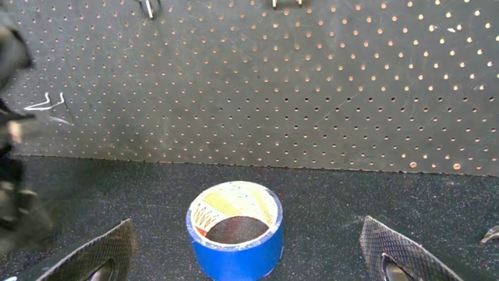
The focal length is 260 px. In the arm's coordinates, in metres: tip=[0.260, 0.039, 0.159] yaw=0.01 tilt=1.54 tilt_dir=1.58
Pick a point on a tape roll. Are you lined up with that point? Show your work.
Tape roll: pixel (234, 226)
Spot straight below the gripper: below the image
Offset right in the image ≈ -0.030 m
Offset up in the image ≈ 0.131 m
Image right, in the arm's axes = (cos(yaw), sin(yaw)) = (cos(0.01), sin(0.01)) = (1.000, 0.010)
Image up, in the arm's axes = (-sin(yaw), cos(yaw)) = (-0.010, 1.000)
Move = offset right × image right + offset up × image up = -0.030 × (1.000, 0.010) + 0.131 × (-0.010, 1.000) = (-0.031, 0.131) m
Goal = tip + move = (0.260, 0.039) + (-0.031, 0.131) = (0.229, 0.170) m
Distance to move = √((-0.031)² + 0.131²) = 0.135 m
Lined up (within 0.02 m)? 0.135 ≥ 0.02, so no
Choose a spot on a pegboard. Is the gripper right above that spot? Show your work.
Pegboard: pixel (311, 94)
Spot straight below the gripper: below the image
Offset right in the image ≈ 0.072 m
Offset up in the image ≈ 0.239 m
Image right, in the arm's axes = (cos(yaw), sin(yaw)) = (cos(0.01), sin(0.01)) = (1.000, 0.010)
Image up, in the arm's axes = (-sin(yaw), cos(yaw)) = (-0.010, 1.000)
Move = offset right × image right + offset up × image up = 0.072 × (1.000, 0.010) + 0.239 × (-0.010, 1.000) = (0.070, 0.240) m
Goal = tip + move = (0.260, 0.039) + (0.070, 0.240) = (0.330, 0.279) m
Distance to move = √(0.070² + 0.240²) = 0.250 m
Lined up (within 0.02 m)? 0.250 ≥ 0.02, so no
